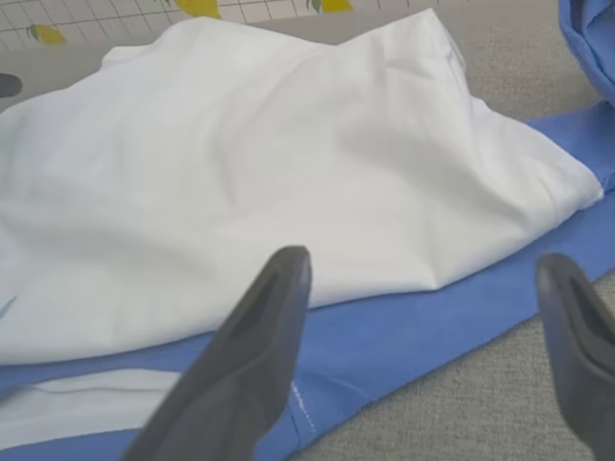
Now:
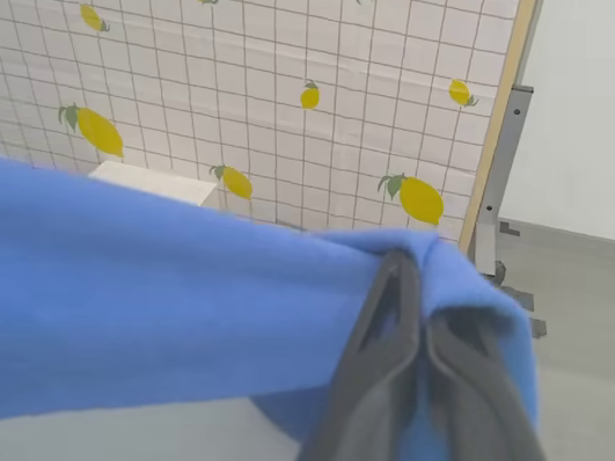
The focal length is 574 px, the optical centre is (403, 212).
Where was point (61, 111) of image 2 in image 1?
out of view
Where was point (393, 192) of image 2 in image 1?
out of view
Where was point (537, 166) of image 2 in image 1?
out of view
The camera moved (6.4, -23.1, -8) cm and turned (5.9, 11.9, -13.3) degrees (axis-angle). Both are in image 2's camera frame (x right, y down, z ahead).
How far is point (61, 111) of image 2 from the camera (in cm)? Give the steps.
In image 1: out of view, so can't triangulate
Depth ~ 100.9 cm
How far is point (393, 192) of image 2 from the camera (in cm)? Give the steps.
In image 1: out of view, so can't triangulate
Depth ~ 99.5 cm
